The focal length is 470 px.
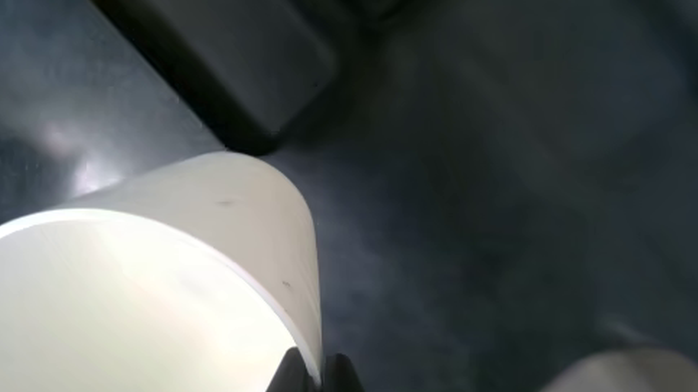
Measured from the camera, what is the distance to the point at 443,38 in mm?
302

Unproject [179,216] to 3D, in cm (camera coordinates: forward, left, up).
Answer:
(8.1, 3.0, -0.4)

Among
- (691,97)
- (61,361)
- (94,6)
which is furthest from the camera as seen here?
(691,97)

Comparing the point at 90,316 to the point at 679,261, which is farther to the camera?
the point at 679,261

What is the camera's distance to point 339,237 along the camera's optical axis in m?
0.302

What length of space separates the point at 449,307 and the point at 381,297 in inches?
1.79

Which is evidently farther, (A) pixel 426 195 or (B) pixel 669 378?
(B) pixel 669 378

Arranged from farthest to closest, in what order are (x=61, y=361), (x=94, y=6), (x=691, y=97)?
(x=691, y=97), (x=94, y=6), (x=61, y=361)

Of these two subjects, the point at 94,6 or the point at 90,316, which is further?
the point at 94,6

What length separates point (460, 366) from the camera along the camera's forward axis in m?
0.315

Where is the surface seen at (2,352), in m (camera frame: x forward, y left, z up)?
(0.095, 0.075, -0.034)

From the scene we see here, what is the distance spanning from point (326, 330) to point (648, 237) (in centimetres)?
22.0

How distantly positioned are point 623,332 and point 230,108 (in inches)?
11.73

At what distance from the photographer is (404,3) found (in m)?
0.297

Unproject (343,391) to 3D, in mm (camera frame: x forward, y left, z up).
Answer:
(79, 1, -33)

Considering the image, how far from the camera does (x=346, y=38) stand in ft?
0.965

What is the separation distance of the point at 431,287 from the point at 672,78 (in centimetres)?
20.2

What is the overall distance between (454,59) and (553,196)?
110 mm

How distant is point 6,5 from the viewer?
0.870 feet

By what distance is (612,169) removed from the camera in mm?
319

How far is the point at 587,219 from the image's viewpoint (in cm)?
31.9

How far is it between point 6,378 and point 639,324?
0.359 m

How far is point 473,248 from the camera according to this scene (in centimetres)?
31.4
